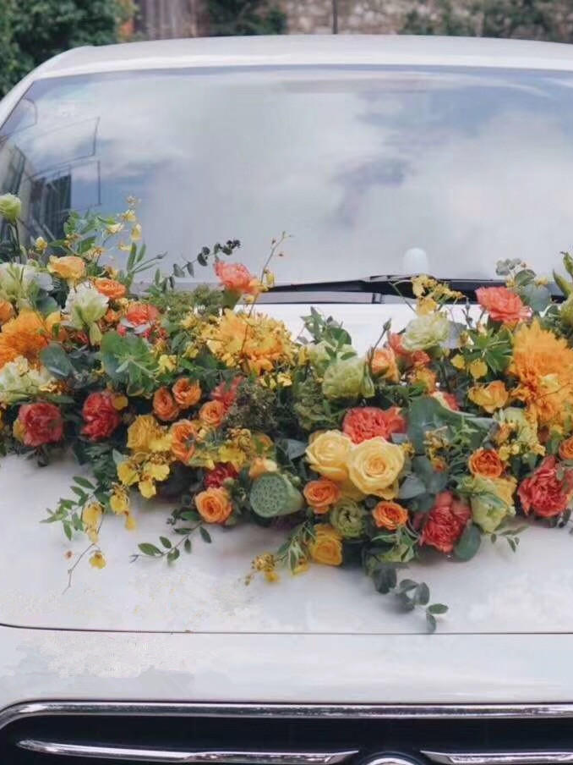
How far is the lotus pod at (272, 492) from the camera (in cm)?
224.8
